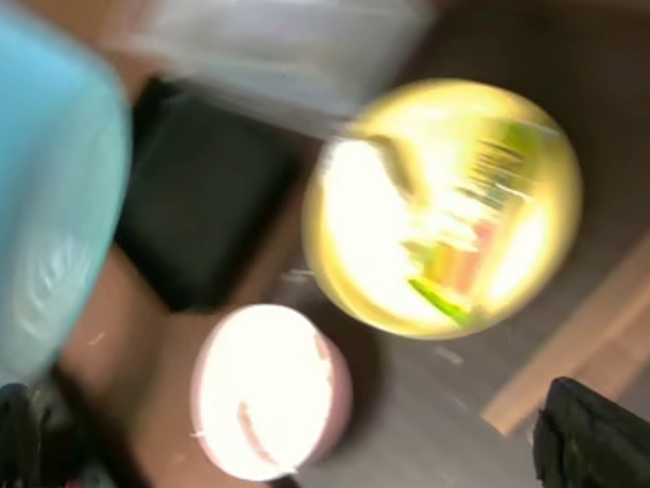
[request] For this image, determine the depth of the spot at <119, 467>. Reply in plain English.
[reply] The camera is 528 millimeters from the spot at <119, 467>.
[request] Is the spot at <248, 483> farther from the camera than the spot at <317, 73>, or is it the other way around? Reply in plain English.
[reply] The spot at <317, 73> sits farther back.
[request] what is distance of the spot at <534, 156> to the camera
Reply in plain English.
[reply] It's 384 millimeters away.
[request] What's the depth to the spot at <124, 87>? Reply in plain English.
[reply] Estimated at 743 millimeters.
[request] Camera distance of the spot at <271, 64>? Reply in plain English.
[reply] 570 millimeters or so.
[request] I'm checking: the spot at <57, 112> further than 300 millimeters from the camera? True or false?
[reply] False.
